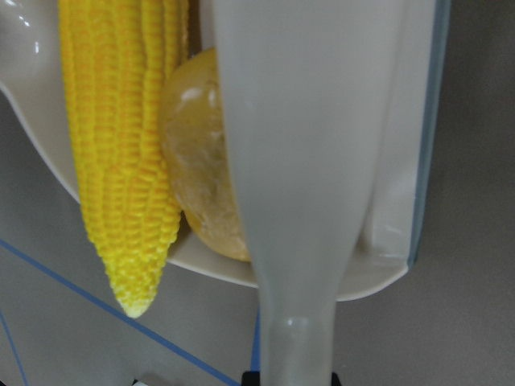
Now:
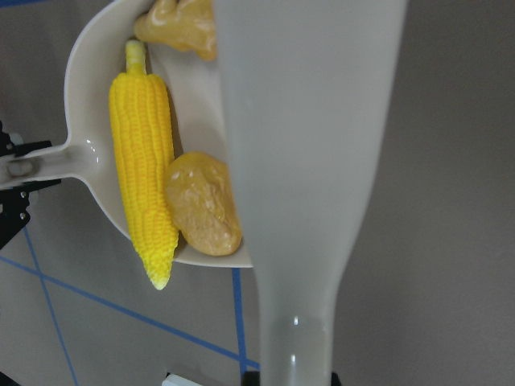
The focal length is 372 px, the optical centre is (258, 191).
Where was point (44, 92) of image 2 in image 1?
out of view
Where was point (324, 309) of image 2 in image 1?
moved
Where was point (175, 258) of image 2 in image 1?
[169, 259]
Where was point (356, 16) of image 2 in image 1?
out of view
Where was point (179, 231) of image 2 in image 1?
[181, 213]
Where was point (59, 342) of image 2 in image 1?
out of view
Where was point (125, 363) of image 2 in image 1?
[80, 354]
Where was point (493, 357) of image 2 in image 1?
out of view
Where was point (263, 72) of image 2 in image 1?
out of view
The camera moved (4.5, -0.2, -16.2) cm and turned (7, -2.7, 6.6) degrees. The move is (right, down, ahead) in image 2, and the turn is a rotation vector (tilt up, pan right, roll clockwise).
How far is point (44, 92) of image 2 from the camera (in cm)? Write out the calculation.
Match in image 1: out of view, so can't triangulate
Depth ≈ 42.8 cm
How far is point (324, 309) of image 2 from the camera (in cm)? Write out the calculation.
Match in image 1: it moved, so can't triangulate
Depth ≈ 12.2 cm
